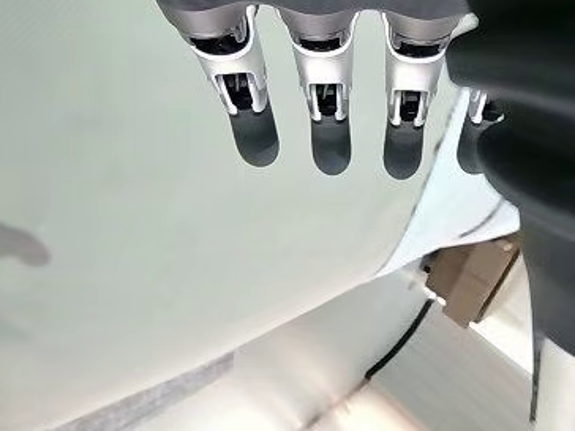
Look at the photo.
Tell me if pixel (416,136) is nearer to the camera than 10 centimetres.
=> no
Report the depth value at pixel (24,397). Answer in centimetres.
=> The camera is 44.7 centimetres from pixel (24,397).
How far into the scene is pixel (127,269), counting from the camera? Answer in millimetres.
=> Roughly 408 millimetres from the viewpoint.
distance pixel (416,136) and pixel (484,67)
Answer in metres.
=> 0.100 metres
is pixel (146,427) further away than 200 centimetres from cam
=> no
